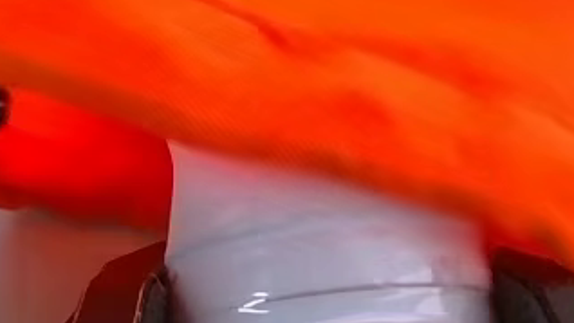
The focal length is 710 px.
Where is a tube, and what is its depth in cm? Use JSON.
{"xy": [327, 286], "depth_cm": 7.4}
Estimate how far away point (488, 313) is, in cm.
7.8
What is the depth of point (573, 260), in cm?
8.4
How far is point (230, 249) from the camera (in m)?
0.077
